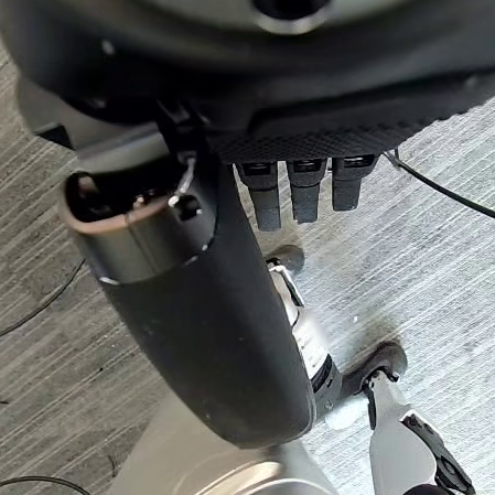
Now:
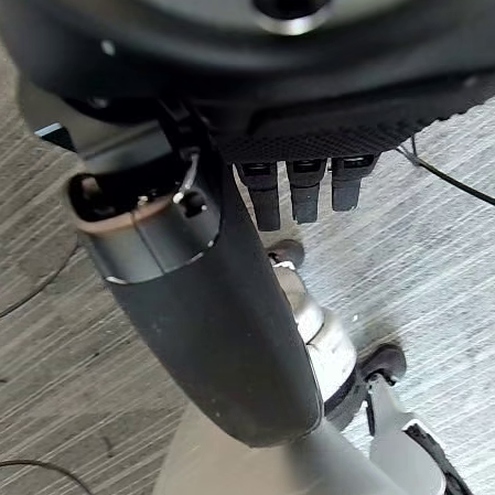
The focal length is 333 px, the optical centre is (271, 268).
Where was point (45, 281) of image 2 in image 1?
[49, 299]
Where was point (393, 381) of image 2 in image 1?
[394, 378]
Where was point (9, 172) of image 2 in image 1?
[12, 192]
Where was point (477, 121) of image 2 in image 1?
[459, 128]
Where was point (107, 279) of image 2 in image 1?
on the gripper
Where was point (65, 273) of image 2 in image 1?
[69, 290]
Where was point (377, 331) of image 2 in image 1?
[377, 330]
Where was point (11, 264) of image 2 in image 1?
[15, 282]
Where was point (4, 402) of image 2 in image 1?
[8, 424]
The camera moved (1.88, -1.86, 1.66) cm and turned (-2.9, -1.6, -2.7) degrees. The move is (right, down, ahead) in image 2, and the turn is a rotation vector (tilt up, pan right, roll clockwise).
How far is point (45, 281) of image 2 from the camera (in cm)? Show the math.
In image 1: (49, 299)
Lens distortion: small
Corrected for the turn = (49, 299) rotated by (2.9, 1.6, 2.7) degrees = (62, 272)
Shift in x = 62 - 45 = 17 px
Pixels from centre = 62 - 271 = -209 px
Depth = (focal length × move right - pixels from centre × move ahead) / shift = (333 × 1.88 - (-209) × 1.66) / 17 = (626.04 - (-346.94)) / 17 = 972.98 / 17 = 57.2 cm
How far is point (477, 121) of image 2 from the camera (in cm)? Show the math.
In image 1: (459, 128)
Lens distortion: small
Corrected for the turn = (459, 128) rotated by (2.9, 1.6, 2.7) degrees = (483, 115)
Shift in x = 483 - 477 = 6 px, too small to triangulate
Estimated depth ≈ 50.4 cm
